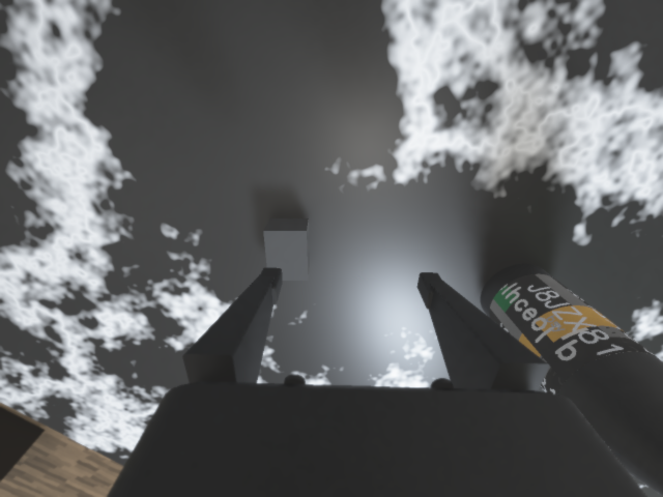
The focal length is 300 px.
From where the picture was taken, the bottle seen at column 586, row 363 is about 14.6 cm away.
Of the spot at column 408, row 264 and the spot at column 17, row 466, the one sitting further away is the spot at column 17, row 466.
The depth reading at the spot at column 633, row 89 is 17.2 cm.
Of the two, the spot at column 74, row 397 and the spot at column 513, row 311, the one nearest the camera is the spot at column 513, row 311.
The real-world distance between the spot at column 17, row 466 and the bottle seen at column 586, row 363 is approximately 295.9 cm.
